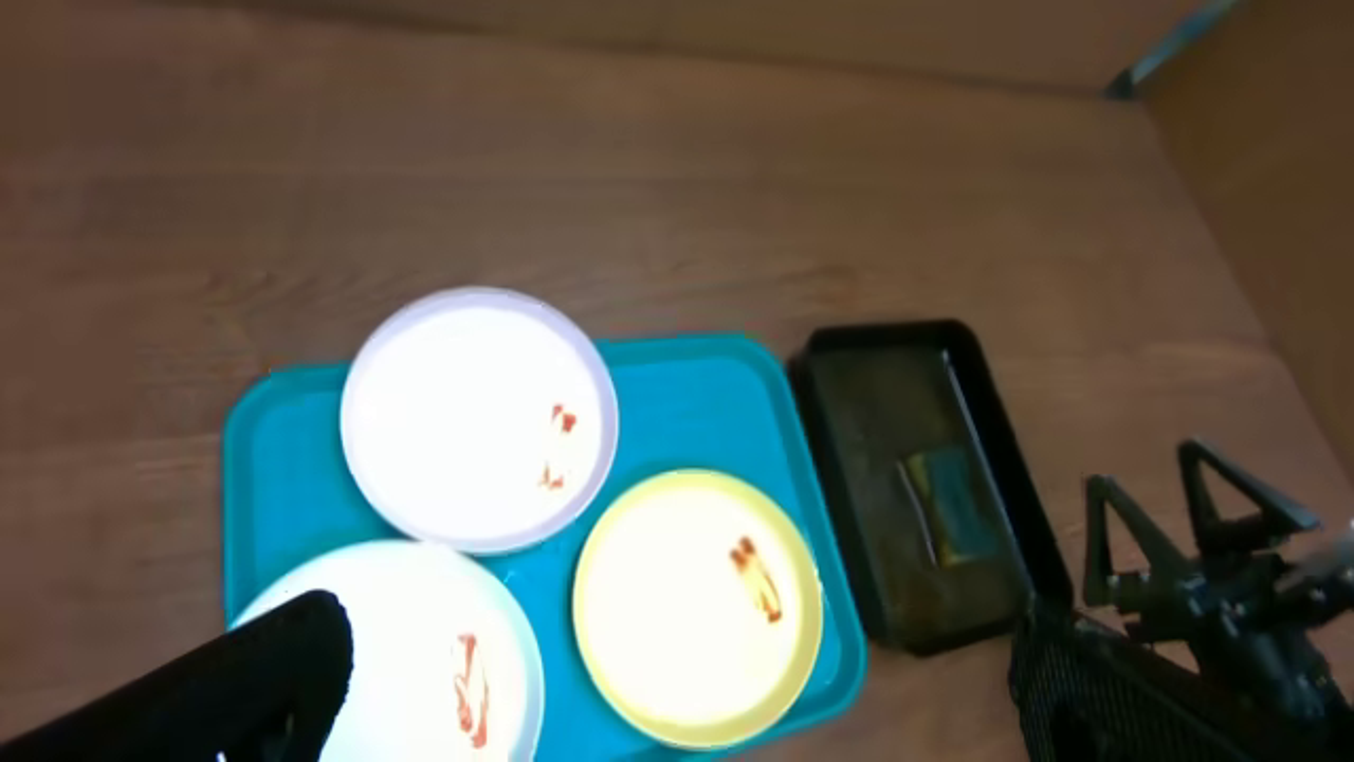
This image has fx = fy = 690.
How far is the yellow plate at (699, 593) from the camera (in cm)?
51.7
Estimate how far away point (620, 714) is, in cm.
45.0
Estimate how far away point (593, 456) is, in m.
0.504
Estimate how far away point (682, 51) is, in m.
0.716
